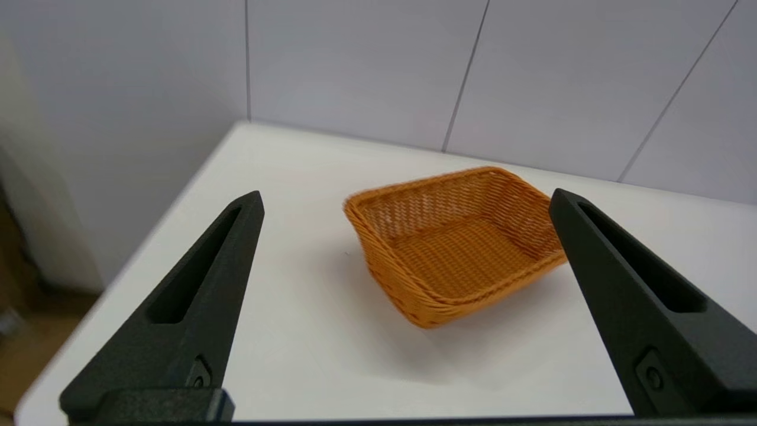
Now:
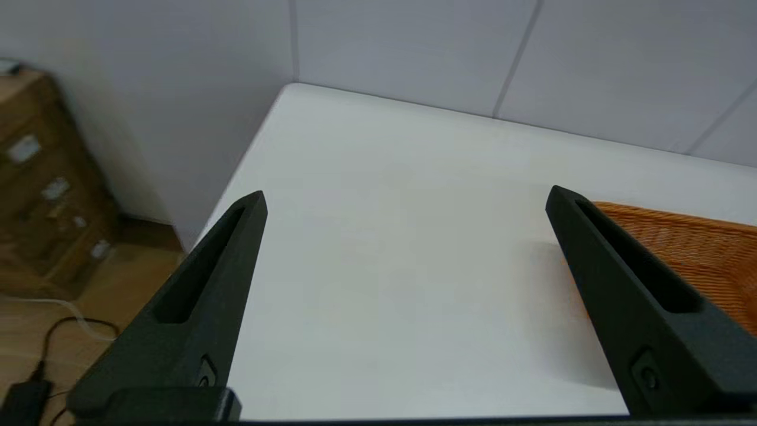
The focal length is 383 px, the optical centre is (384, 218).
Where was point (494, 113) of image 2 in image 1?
[444, 148]
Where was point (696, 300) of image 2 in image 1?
on the gripper
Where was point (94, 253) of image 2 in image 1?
[1, 326]
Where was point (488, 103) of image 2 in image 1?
[437, 138]
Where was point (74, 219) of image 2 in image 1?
out of view
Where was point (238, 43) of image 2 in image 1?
[189, 80]
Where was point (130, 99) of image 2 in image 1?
[66, 141]
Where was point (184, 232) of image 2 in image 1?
hidden
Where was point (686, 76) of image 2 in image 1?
[605, 109]
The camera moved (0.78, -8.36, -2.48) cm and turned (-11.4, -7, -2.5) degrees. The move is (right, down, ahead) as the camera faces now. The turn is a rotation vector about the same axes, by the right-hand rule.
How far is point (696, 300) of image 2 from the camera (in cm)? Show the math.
Match in image 1: it moves with the camera, so can't triangulate
Depth by eye ~ 7.9 cm
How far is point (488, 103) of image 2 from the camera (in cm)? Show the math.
Match in image 1: (437, 138)
Lens distortion: small
With the camera's turn undone = (437, 138) rotated by (11.4, 7, 2.5) degrees = (497, 54)
Parallax in y = 54 - 103 = -49 px
Pixels from centre = 54 - 218 = -164 px
Depth = (focal length * move down - pixels from centre * move ahead) / parallax = (383 * (-8.36) - (-164) * (-2.48)) / (-49) = (-3201.88 - 406.72) / (-49) = -3608.6 / (-49) = 73.6 cm
